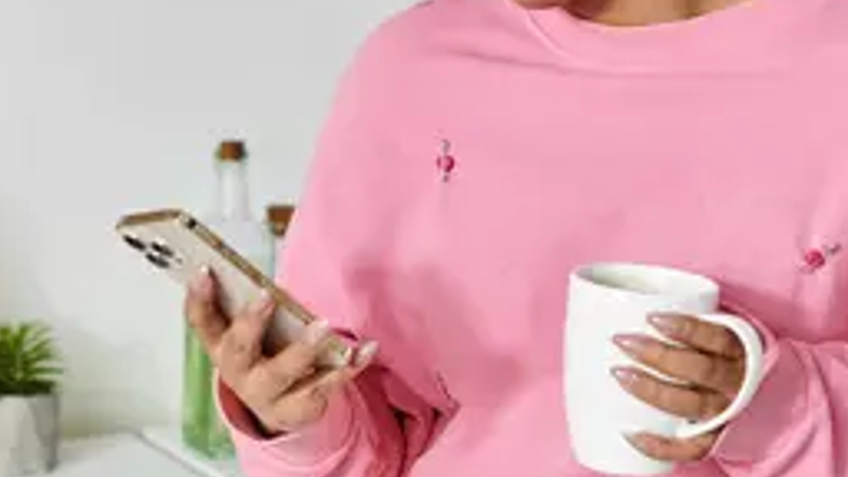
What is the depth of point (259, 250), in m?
2.37
